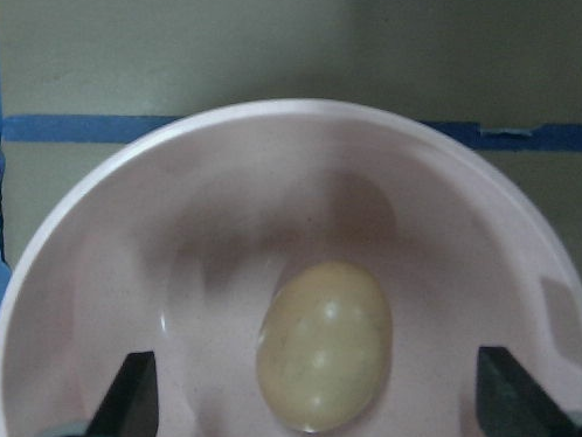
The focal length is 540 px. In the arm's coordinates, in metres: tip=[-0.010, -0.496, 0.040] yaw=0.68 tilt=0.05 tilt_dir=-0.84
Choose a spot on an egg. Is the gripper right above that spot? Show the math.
Egg: at (326, 332)
Where the gripper would land: (311, 358)
Error right in the image ≈ 0.005 m
Error up in the image ≈ 0.008 m
Image right, in the arm's axes = (cos(yaw), sin(yaw)) = (cos(0.68), sin(0.68)) = (0.778, 0.629)
Image up, in the arm's axes = (-sin(yaw), cos(yaw)) = (-0.629, 0.778)
Move = error right × image right + error up × image up = 0.005 × (0.778, 0.629) + 0.008 × (-0.629, 0.778) = (-0.001, 0.009) m
New position = tip + move = (-0.010, -0.496) + (-0.001, 0.009) = (-0.011, -0.487) m
Length of the move = √((-0.001)² + 0.009²) = 0.009 m
Lined up (within 0.02 m)? 0.009 < 0.02, so yes
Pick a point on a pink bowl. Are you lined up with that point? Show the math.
Pink bowl: at (167, 251)
Where the gripper would land: (311, 358)
Error right in the image ≈ -0.047 m
Error up in the image ≈ 0.026 m
Image right, in the arm's axes = (cos(yaw), sin(yaw)) = (cos(0.68), sin(0.68)) = (0.778, 0.629)
Image up, in the arm's axes = (-sin(yaw), cos(yaw)) = (-0.629, 0.778)
Move = error right × image right + error up × image up = -0.047 × (0.778, 0.629) + 0.026 × (-0.629, 0.778) = (-0.053, -0.009) m
New position = tip + move = (-0.010, -0.496) + (-0.053, -0.009) = (-0.063, -0.505) m
Length of the move = √((-0.053)² + (-0.009)²) = 0.054 m
Lined up (within 0.02 m)? 0.054 ≥ 0.02, so no
